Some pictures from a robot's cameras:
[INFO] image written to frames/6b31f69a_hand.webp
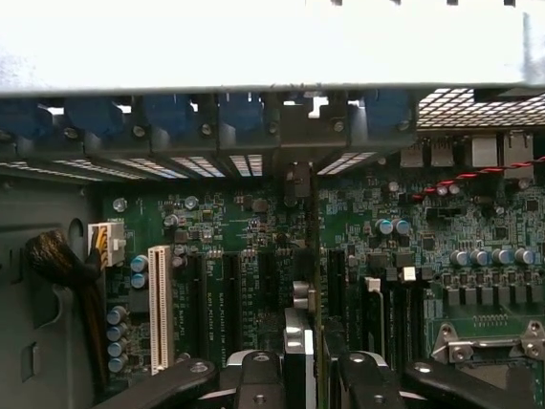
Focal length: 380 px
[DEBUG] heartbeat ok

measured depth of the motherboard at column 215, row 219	224 mm.
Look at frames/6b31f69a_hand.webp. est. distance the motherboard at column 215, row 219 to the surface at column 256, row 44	158 mm.
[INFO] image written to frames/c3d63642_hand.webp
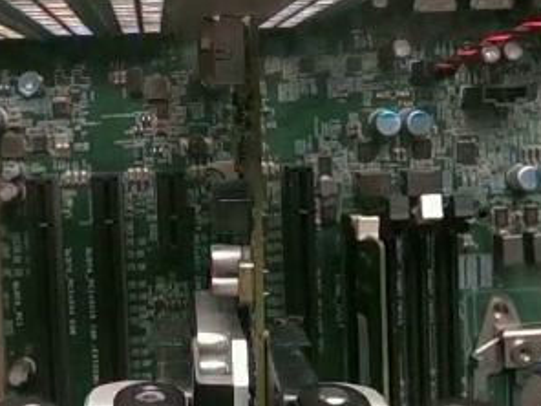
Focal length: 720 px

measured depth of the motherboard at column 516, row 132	249 mm.
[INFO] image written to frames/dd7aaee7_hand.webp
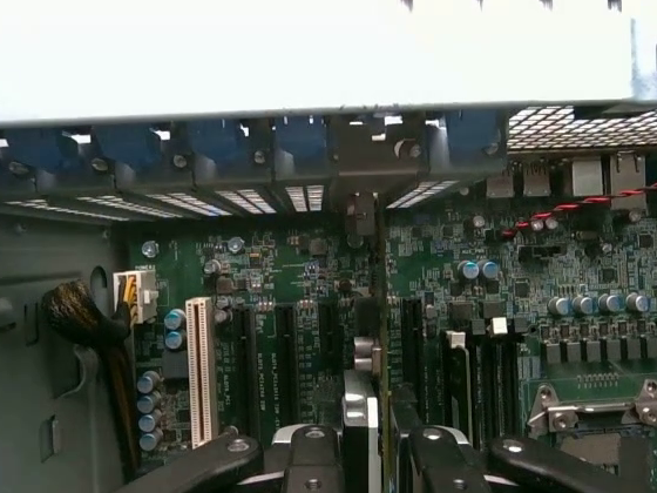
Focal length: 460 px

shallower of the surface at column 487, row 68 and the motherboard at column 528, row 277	The surface at column 487, row 68.
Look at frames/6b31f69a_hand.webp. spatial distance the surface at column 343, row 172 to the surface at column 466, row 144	69 mm.
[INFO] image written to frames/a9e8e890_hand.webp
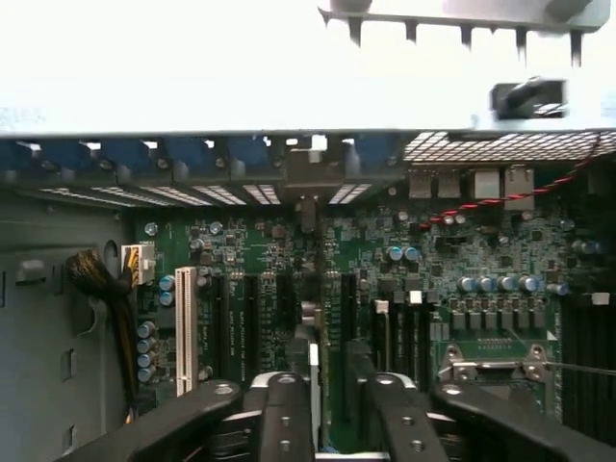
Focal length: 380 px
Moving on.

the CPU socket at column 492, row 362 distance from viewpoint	242 mm.
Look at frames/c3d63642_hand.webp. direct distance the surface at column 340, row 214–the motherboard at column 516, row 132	65 mm.
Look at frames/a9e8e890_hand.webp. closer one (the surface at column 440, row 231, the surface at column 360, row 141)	The surface at column 360, row 141.
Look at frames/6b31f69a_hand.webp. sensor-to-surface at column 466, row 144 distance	205 mm.
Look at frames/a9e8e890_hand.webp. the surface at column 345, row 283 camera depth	236 mm.
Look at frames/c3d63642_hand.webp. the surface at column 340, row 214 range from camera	243 mm.
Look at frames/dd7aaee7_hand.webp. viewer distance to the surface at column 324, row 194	154 mm.
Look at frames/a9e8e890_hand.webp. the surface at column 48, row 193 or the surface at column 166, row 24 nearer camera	The surface at column 48, row 193.
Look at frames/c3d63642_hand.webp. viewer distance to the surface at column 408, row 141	243 mm.
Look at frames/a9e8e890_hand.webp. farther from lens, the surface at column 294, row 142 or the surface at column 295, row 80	The surface at column 294, row 142.
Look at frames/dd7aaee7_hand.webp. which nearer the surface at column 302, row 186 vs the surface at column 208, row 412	The surface at column 302, row 186.
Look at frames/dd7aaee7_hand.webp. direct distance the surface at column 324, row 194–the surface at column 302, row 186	21 mm.
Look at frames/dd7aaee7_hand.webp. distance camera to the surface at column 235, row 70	78 mm.
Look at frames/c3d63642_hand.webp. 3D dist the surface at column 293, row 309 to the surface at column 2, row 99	116 mm.
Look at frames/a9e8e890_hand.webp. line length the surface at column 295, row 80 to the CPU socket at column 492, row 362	227 mm.
